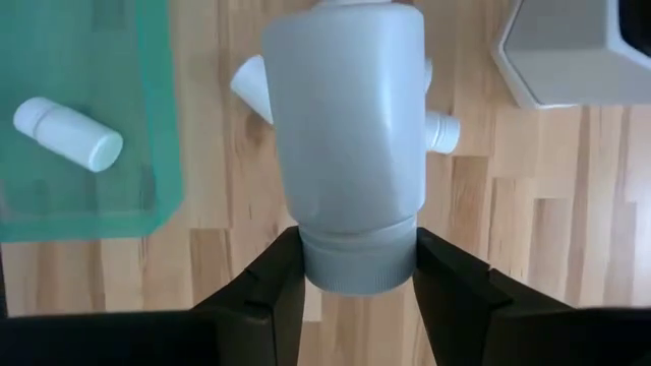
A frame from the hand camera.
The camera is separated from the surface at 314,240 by three inches.
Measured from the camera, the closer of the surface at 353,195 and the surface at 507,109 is the surface at 353,195.
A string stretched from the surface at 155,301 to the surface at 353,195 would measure thirteen inches.
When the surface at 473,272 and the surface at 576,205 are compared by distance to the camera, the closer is the surface at 473,272.
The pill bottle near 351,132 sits three inches from the camera.
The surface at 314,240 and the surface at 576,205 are fourteen inches apart.
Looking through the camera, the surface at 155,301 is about thirteen inches away.
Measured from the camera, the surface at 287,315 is three inches away.
